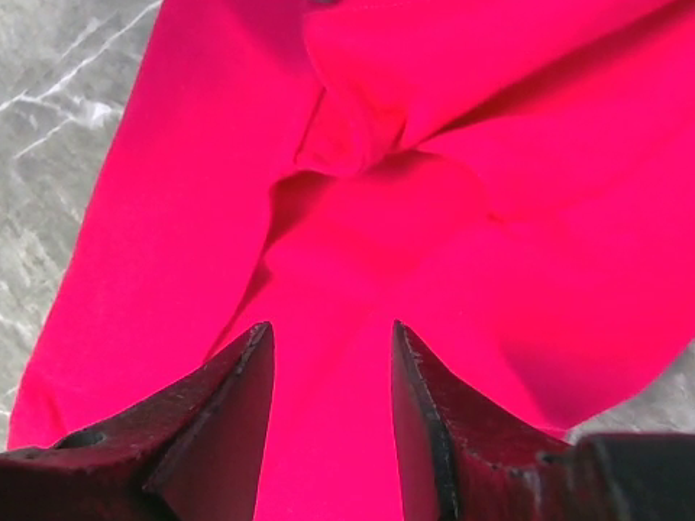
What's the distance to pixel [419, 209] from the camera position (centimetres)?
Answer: Roughly 21.9 centimetres
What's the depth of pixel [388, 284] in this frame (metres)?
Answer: Roughly 0.222 metres
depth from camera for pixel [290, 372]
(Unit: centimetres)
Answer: Roughly 26.3 centimetres
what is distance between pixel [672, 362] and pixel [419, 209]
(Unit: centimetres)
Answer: Roughly 10.4 centimetres
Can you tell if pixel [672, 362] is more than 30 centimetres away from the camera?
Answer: Nope
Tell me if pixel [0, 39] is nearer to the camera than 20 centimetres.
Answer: Nope
